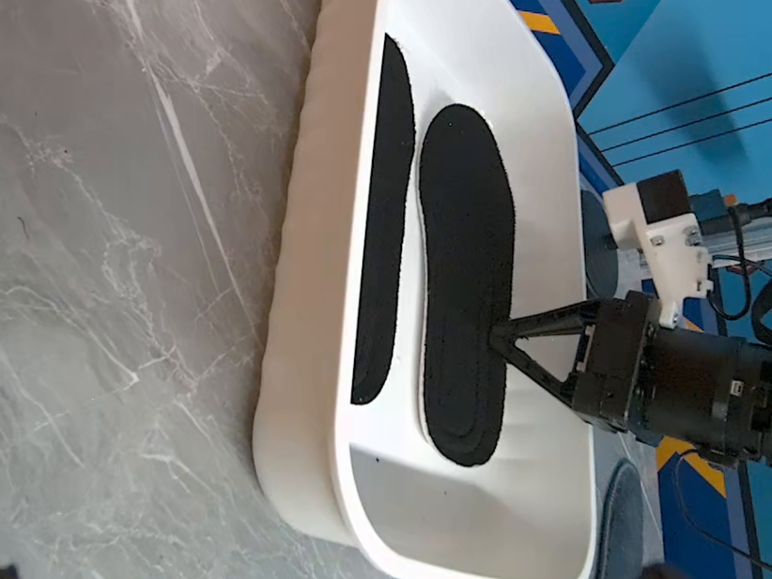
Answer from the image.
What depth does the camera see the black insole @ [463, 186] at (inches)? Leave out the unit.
18.1

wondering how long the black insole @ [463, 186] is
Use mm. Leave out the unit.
246

